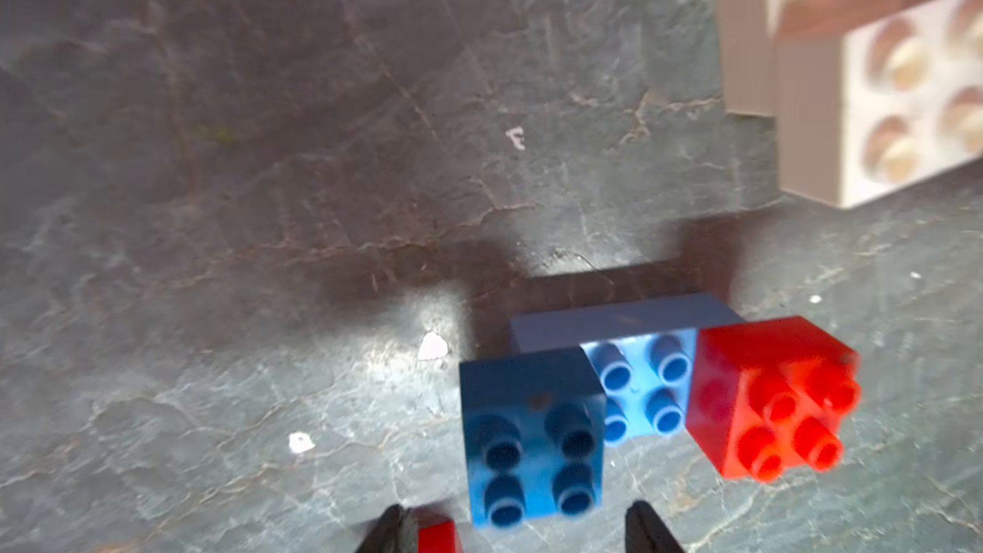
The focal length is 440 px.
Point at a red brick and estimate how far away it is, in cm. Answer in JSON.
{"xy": [768, 396], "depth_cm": 10.0}
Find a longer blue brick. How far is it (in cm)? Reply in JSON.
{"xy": [640, 390], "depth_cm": 12.0}
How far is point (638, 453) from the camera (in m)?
0.157
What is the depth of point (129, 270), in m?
0.104
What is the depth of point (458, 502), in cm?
14.9
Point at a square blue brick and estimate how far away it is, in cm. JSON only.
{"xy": [533, 438], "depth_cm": 9.4}
